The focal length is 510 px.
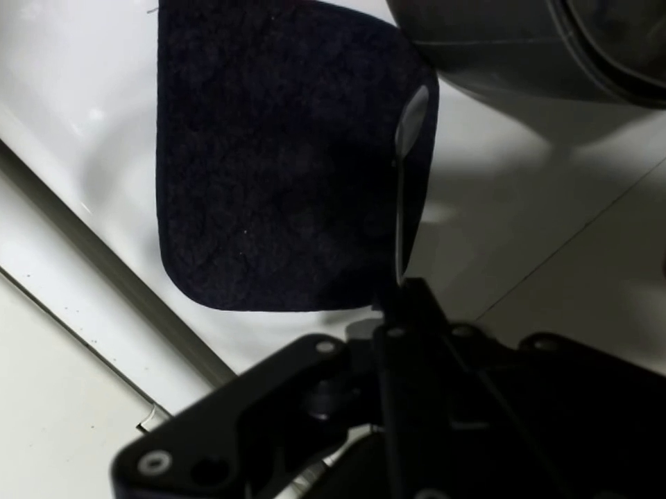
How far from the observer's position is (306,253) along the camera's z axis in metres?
0.287

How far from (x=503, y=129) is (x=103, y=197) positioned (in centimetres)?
24.3

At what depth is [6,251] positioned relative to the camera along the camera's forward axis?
227 millimetres

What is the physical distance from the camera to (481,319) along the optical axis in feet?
1.267

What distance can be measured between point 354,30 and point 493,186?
0.484 feet

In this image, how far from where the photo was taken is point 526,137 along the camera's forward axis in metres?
0.342

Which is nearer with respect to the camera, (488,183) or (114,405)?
(114,405)

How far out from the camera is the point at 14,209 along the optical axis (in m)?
0.224

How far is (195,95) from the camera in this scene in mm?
234

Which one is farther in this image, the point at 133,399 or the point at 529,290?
the point at 529,290

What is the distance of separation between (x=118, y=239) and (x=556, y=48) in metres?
0.211

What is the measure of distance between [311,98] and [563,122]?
0.625 feet

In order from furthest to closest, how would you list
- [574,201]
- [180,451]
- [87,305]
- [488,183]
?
1. [574,201]
2. [488,183]
3. [87,305]
4. [180,451]

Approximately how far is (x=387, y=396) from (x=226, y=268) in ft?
0.606

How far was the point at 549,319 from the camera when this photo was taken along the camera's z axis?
0.371 m

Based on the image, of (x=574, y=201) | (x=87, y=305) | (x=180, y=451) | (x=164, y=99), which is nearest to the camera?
(x=180, y=451)

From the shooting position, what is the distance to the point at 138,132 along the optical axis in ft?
0.777

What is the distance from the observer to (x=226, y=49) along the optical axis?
0.234m

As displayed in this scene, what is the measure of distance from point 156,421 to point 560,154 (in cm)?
31.4

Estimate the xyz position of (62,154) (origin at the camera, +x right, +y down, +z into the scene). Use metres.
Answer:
(-0.123, -0.044, 0.227)

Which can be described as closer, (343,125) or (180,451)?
(180,451)

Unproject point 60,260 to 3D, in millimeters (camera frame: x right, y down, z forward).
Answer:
(-131, 5, 239)

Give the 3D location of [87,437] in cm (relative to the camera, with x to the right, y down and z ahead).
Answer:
(-13.2, 10.1, 26.7)
